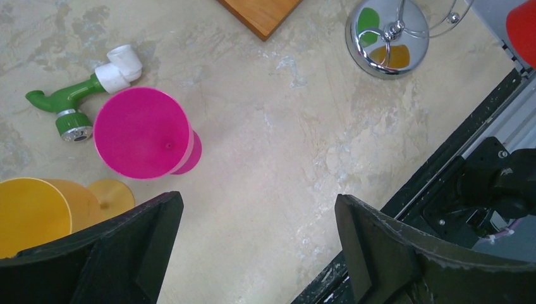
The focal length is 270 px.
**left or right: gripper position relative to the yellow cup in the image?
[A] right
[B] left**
A

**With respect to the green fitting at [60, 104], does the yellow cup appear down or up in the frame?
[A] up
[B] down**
B

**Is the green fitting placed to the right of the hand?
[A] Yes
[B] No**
B

